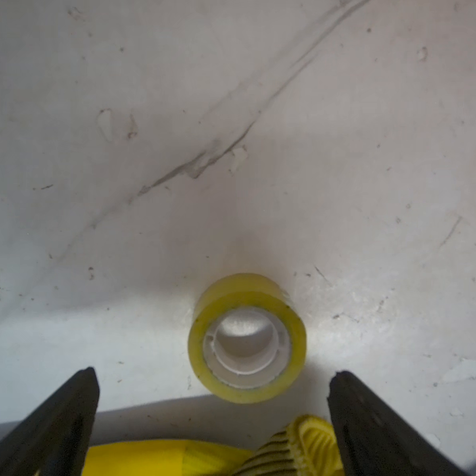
> Which direction, left or right, aligns the end effector with the yellow roll @ x=245, y=375?
Going by the photo, right.
> Estimate how far from the lens the yellow roll @ x=245, y=375 is. Answer in cm.
The yellow roll @ x=245, y=375 sits about 11.9 cm away.
